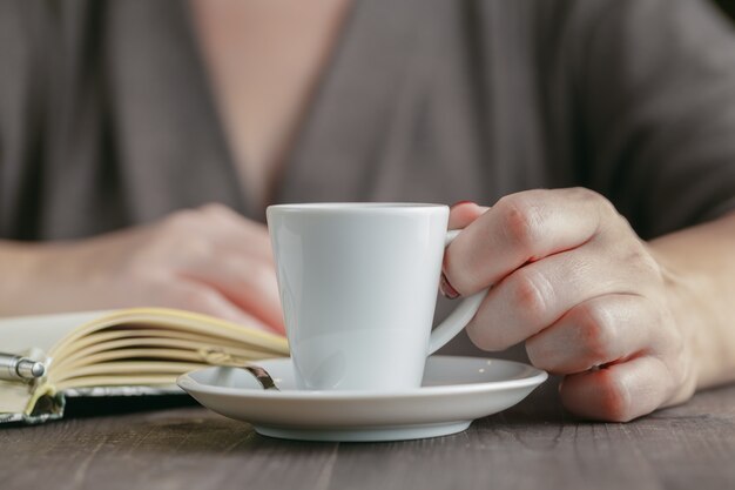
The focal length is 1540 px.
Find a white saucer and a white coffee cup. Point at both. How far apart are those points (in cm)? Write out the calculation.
White saucer: at (368, 409), depth ≈ 51.9 cm
White coffee cup: at (363, 290), depth ≈ 55.6 cm
Difference in the image plane ≈ 3.9 cm
Depth difference = 55.6 - 51.9 = 3.7 cm
Distance = sqrt(difference in the image plane^2 + depth difference^2) = sqrt(3.9^2 + 3.7^2) = 5.4 cm
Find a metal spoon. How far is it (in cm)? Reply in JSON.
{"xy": [241, 364], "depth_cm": 60.4}
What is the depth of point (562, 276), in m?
0.576
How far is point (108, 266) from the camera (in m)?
0.823
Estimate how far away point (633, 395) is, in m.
0.583
